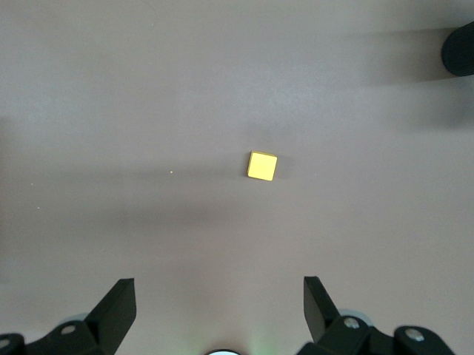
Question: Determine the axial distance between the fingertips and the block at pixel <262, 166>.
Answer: 41.3 centimeters

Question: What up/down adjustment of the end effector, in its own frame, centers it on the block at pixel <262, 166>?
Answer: up: 3.7 centimeters

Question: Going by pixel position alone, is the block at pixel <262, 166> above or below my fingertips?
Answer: above

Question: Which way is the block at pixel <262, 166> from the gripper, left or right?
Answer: right

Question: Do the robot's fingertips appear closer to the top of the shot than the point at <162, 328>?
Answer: yes

